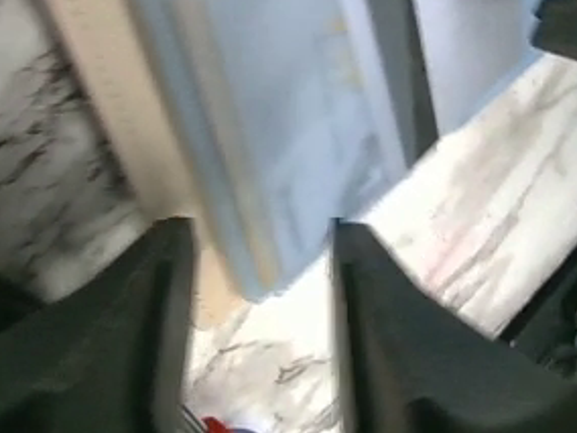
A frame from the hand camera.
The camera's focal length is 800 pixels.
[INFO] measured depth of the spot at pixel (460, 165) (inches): 9.6
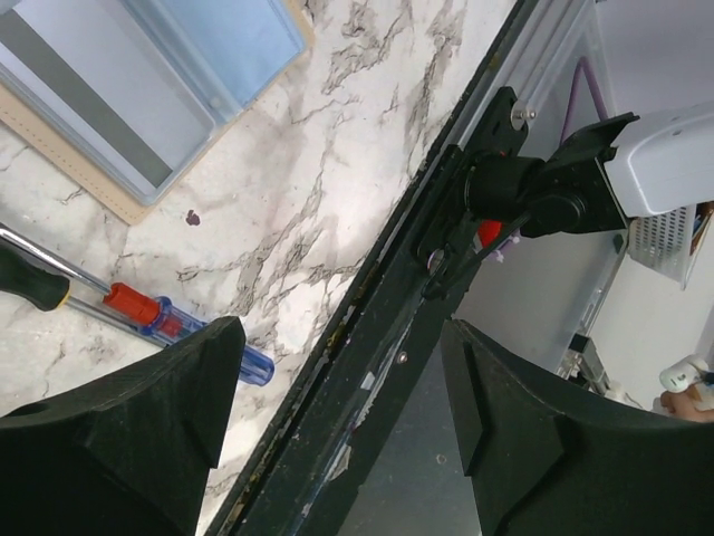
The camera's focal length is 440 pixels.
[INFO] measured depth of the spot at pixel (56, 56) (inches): 7.2
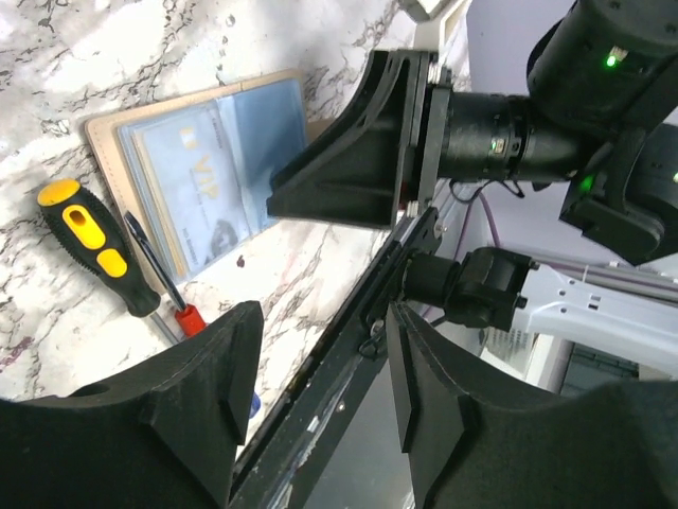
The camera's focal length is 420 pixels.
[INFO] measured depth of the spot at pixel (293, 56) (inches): 11.9
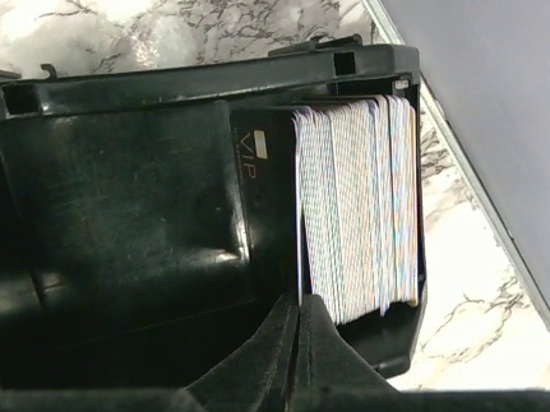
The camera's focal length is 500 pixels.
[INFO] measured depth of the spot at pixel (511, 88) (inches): 9.6
